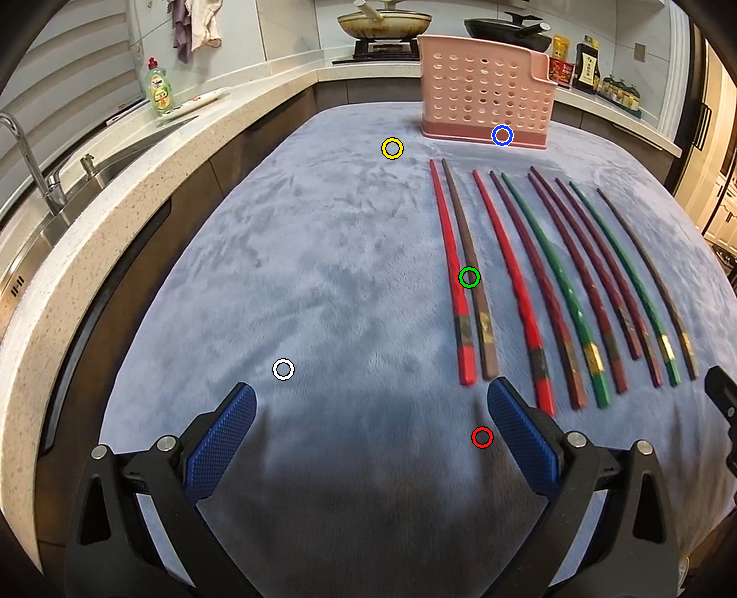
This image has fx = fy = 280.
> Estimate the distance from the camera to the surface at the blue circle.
The surface at the blue circle sits about 30.3cm away.
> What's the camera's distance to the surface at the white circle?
Looks like 14.6cm.
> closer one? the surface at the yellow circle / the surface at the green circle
The surface at the green circle is closer to the camera.
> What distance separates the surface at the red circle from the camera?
I'd estimate 11.5cm.
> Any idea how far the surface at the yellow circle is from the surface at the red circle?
About 31.2cm apart.
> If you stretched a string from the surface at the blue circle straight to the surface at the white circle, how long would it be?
Around 37.6cm.
